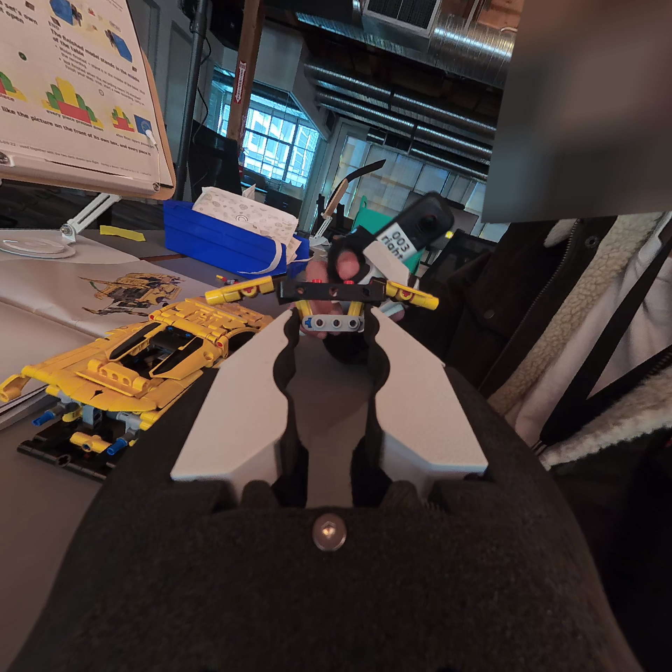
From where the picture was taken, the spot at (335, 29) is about 303 centimetres away.
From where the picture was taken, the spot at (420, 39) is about 270 centimetres away.
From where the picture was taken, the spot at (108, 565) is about 5 centimetres away.
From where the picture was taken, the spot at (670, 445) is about 23 centimetres away.
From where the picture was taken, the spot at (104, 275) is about 40 centimetres away.
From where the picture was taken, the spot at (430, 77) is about 424 centimetres away.
